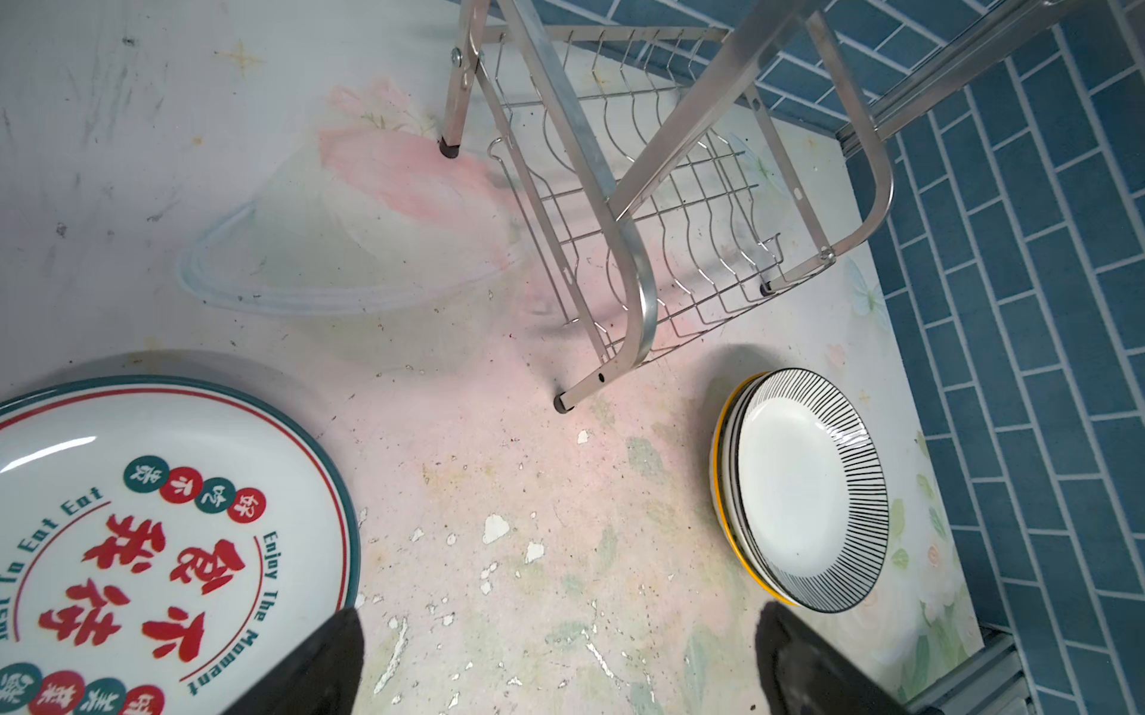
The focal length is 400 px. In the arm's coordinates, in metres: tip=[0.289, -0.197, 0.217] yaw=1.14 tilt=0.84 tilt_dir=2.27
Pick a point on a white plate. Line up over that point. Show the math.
White plate: at (180, 534)
Where the gripper would land: (430, 541)
Offset right in the image ≈ -0.132 m
Offset up in the image ≈ 0.009 m
Image right, in the arm's axes = (cos(yaw), sin(yaw)) = (cos(1.14), sin(1.14)) = (0.418, 0.909)
Image up, in the arm's axes = (-sin(yaw), cos(yaw)) = (-0.909, 0.418)
Move = offset right × image right + offset up × image up = -0.132 × (0.418, 0.909) + 0.009 × (-0.909, 0.418) = (-0.063, -0.116) m
New position = tip + move = (0.289, -0.197) + (-0.063, -0.116) = (0.226, -0.313) m
Distance to move = √((-0.063)² + (-0.116)²) = 0.132 m
Lined up to begin with (within 0.02 m)? 0.132 ≥ 0.02, so no
